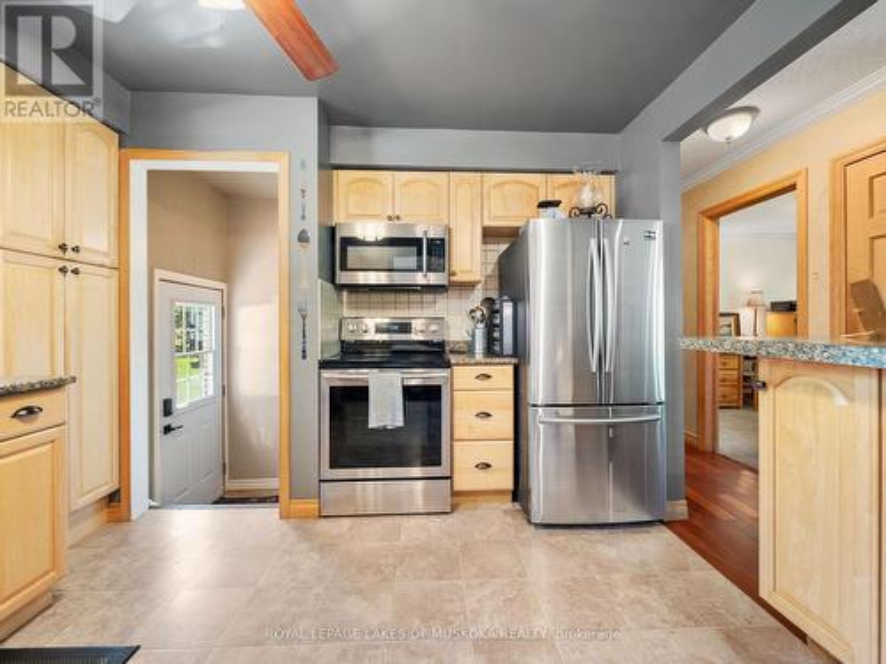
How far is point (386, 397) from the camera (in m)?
2.432
